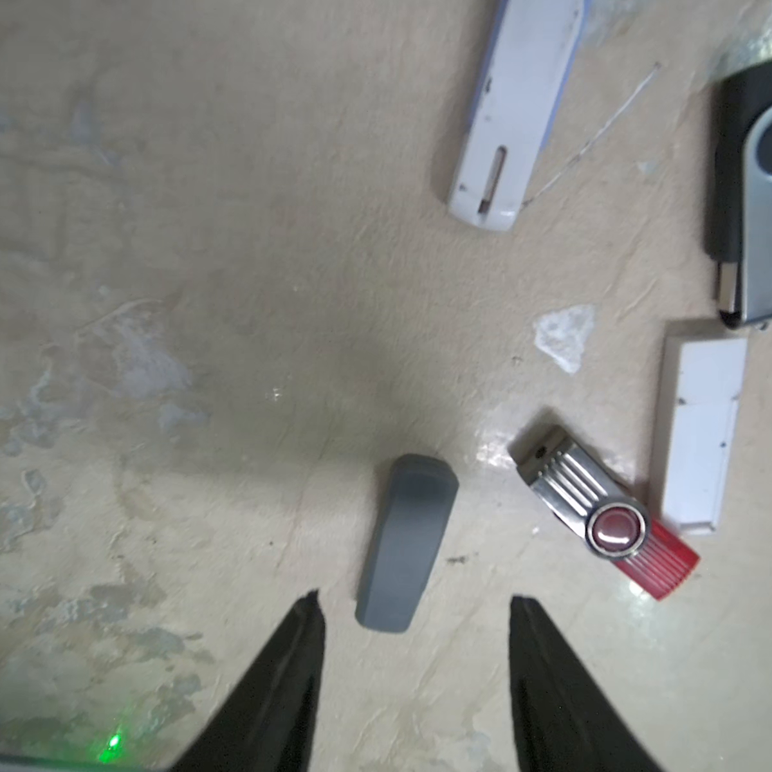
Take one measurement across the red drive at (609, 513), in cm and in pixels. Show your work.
Real span: about 1.6 cm
Edge pixels: (584, 540), (627, 494)
Span in pixels = sqrt((627 - 584)^2 + (540 - 494)^2) = 63 px
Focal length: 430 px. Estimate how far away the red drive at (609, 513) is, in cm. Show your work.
Depth = focal length * real span / span in pixels = 430 * 1.6 / 63 = 10.9 cm
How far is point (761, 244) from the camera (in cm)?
10.0
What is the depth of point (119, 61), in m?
0.091
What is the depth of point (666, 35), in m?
0.095
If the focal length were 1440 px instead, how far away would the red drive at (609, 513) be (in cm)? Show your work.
Depth = focal length * real span / span in pixels = 1440 * 1.6 / 63 = 36.6 cm
